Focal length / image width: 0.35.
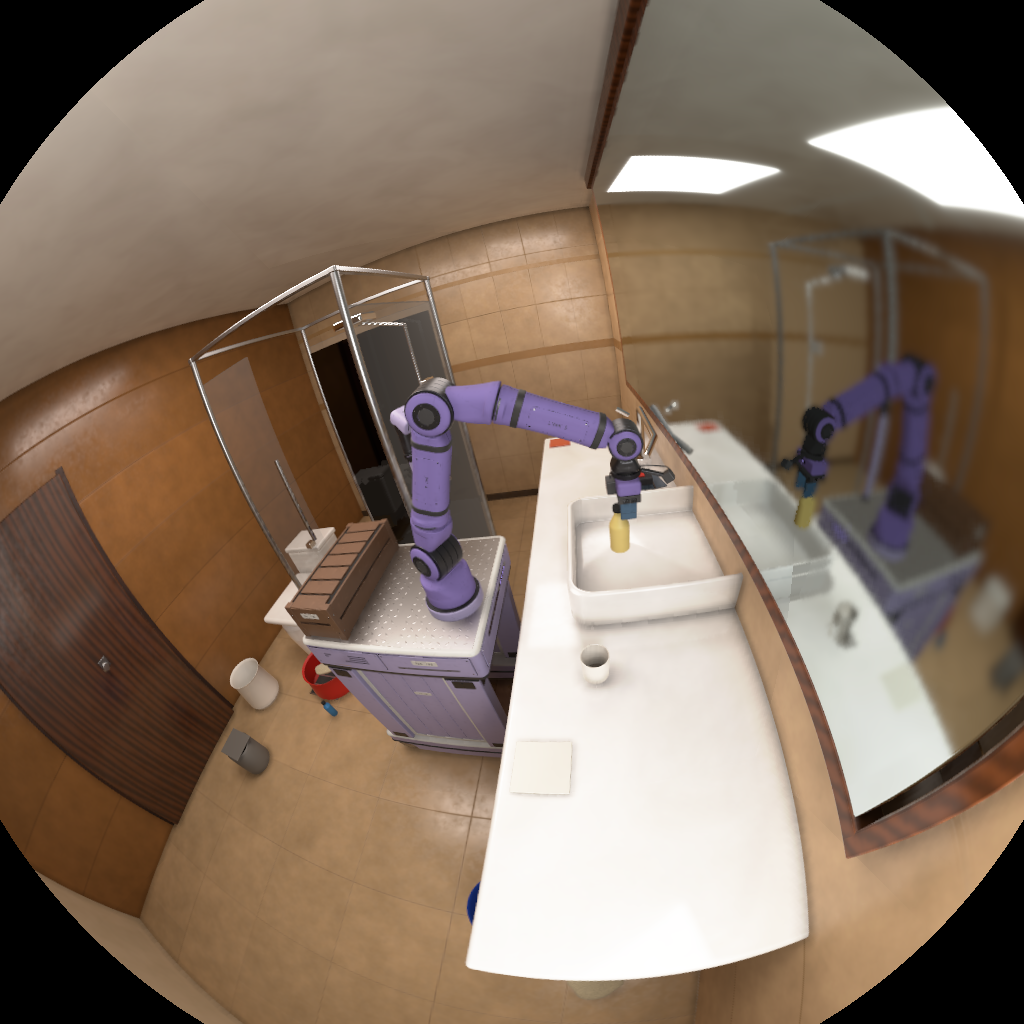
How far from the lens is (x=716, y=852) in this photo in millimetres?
384

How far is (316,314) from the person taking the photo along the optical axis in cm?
281.1

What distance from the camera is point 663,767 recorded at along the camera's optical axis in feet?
1.922

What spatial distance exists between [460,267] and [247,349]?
199.2 cm

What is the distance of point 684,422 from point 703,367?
0.943 feet

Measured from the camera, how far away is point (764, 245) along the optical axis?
1.149 ft

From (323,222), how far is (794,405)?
7.291ft

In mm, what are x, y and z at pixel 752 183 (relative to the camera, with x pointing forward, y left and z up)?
(295, -370, 505)

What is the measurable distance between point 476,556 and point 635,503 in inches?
27.79

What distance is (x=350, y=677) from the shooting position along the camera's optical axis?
116.7 centimetres

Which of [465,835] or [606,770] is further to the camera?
[465,835]

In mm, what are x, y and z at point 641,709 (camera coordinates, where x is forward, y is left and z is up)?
(724, -306, -466)

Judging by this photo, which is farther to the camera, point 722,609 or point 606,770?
point 722,609

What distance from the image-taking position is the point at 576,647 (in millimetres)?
931

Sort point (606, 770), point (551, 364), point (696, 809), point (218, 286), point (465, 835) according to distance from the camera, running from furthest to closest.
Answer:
1. point (551, 364)
2. point (218, 286)
3. point (465, 835)
4. point (606, 770)
5. point (696, 809)

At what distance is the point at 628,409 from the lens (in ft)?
8.727

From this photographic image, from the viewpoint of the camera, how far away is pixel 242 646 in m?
2.105

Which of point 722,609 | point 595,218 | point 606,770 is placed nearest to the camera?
point 606,770

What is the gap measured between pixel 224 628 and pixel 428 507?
93.79 inches

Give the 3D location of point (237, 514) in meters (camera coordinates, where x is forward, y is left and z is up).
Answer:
(2.267, 2.165, -0.020)

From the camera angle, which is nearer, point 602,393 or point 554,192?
point 554,192

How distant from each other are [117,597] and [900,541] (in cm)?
290.6

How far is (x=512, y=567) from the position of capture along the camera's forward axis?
8.955 feet
